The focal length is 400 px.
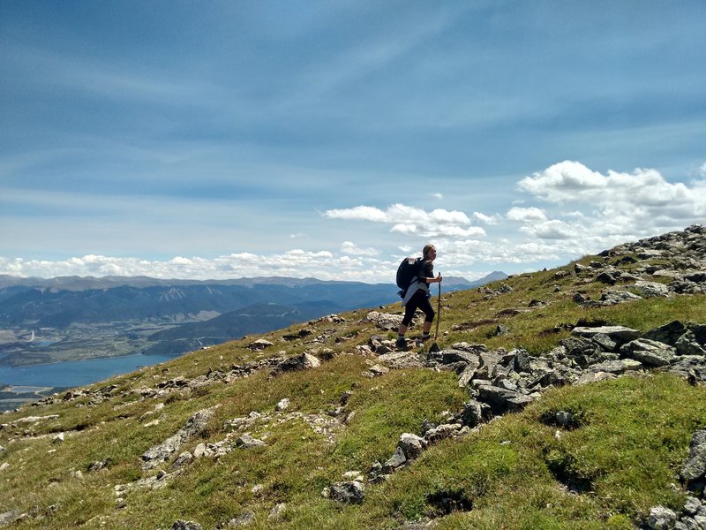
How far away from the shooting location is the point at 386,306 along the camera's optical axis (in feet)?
158

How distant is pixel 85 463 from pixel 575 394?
19.3 m

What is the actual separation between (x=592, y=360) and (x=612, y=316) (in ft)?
18.6

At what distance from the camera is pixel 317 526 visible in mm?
9102

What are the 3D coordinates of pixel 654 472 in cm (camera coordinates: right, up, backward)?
(578, -397, -764)

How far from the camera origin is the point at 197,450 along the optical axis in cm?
1462

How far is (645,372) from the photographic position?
12195 millimetres

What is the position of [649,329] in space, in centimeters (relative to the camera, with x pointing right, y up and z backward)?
(1250, -270, -1683)

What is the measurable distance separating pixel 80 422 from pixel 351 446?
20.6 meters

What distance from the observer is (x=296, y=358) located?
2169 centimetres

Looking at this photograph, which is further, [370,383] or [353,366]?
[353,366]

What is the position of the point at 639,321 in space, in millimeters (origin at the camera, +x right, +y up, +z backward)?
(12707, -2526, -17688)

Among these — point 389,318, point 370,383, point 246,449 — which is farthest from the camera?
point 389,318

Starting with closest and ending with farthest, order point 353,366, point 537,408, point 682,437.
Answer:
point 682,437 → point 537,408 → point 353,366

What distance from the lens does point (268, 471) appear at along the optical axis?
12.1 meters

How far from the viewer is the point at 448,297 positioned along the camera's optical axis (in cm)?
4294

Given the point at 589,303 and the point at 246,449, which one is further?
the point at 589,303

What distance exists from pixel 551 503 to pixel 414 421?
539 centimetres

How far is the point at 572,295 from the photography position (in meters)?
27.7

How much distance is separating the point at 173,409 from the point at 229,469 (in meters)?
10.1

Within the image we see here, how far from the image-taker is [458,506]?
8.52m

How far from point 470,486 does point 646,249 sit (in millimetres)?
43039

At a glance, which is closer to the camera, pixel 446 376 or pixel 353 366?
pixel 446 376
